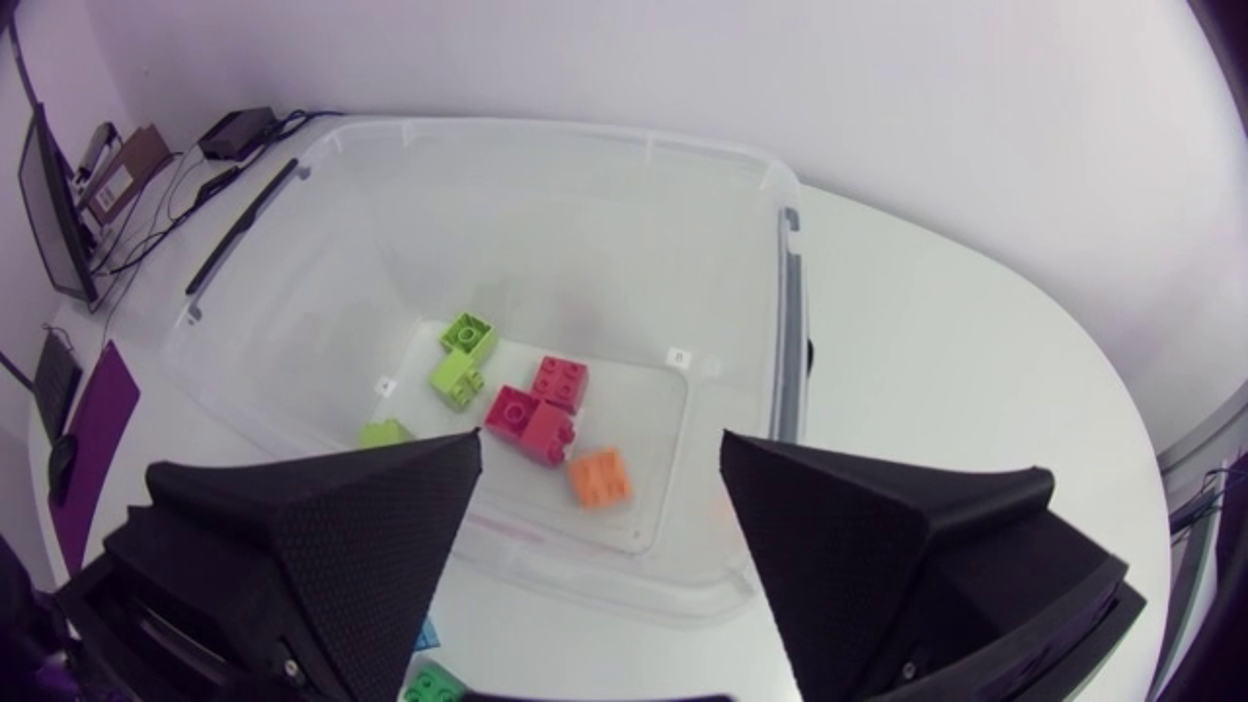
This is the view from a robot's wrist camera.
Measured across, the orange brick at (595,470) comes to 3.2 centimetres.
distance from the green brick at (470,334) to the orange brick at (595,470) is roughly 14.2 centimetres
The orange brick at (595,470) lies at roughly 26.3 centimetres from the camera.
